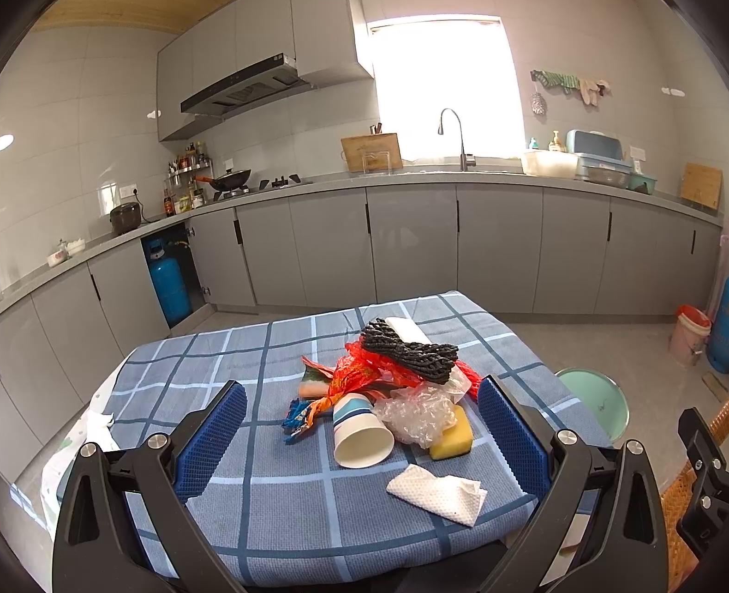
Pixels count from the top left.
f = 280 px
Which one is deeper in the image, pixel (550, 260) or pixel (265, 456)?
pixel (550, 260)
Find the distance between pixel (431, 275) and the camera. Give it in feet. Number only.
5
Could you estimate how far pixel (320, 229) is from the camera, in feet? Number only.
5
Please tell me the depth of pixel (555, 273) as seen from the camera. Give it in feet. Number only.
4
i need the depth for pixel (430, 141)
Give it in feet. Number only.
5
